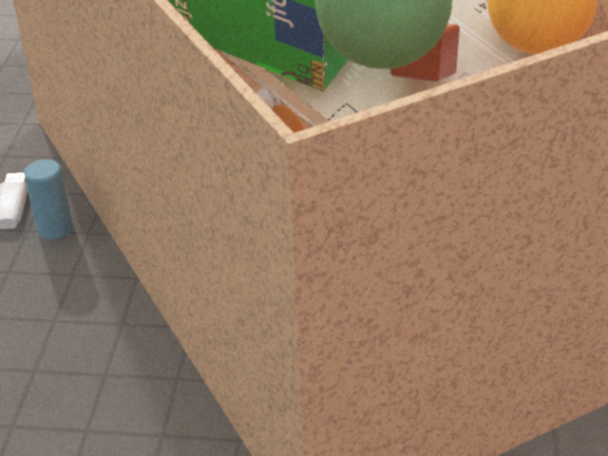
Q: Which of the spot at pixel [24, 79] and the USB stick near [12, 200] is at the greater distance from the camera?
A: The spot at pixel [24, 79].
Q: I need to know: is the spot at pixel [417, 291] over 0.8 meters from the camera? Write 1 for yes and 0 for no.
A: 0
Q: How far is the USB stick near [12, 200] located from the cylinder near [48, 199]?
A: Roughly 0.05 meters.
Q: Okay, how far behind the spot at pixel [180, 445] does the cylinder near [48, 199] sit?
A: Roughly 0.11 meters.
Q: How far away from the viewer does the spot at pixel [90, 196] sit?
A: Roughly 0.71 meters.
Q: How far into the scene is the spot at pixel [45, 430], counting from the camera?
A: Roughly 0.57 meters.
